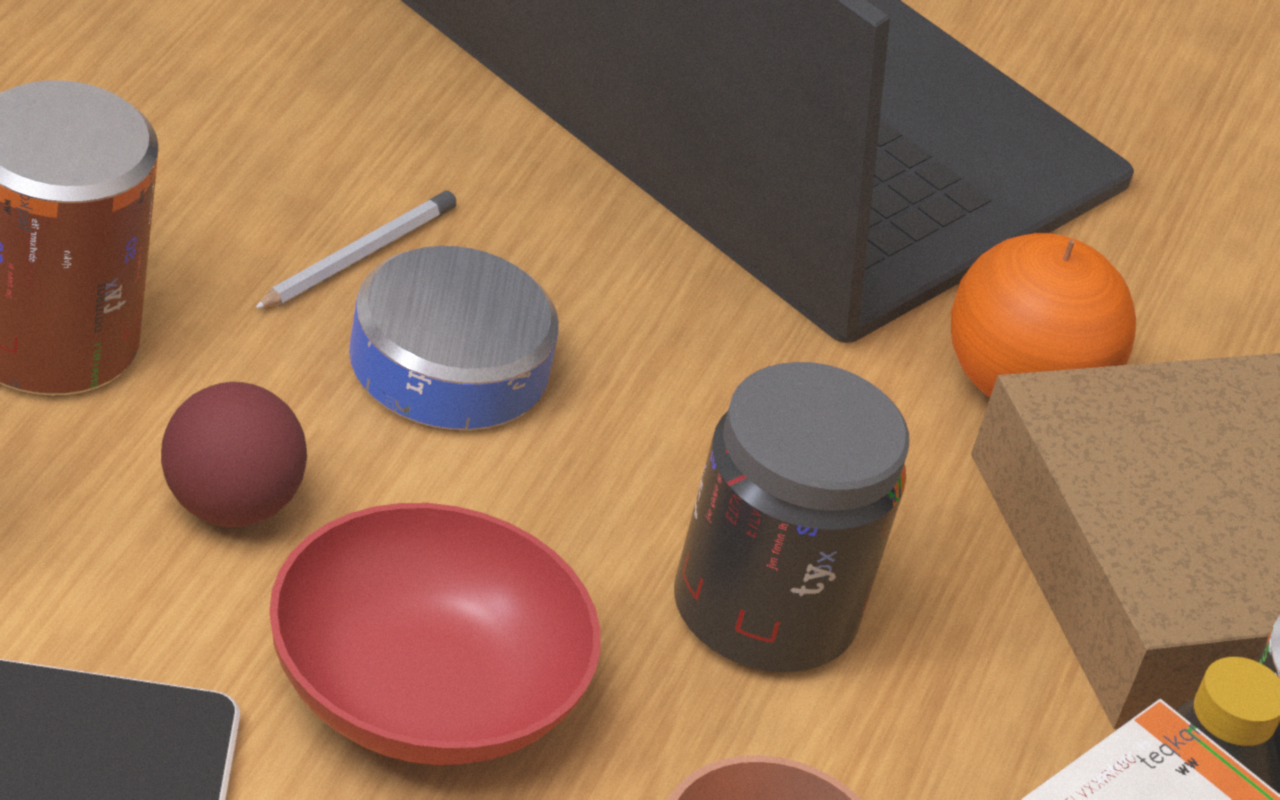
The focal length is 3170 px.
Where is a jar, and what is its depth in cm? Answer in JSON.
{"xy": [792, 516], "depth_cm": 118.4}
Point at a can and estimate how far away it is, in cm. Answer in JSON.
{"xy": [453, 338], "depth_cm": 130.2}
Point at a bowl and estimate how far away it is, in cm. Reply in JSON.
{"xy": [433, 632], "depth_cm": 122.2}
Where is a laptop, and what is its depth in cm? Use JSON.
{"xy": [802, 135], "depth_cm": 132.4}
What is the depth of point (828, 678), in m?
1.247
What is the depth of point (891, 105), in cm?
151.7
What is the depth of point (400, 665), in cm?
120.6
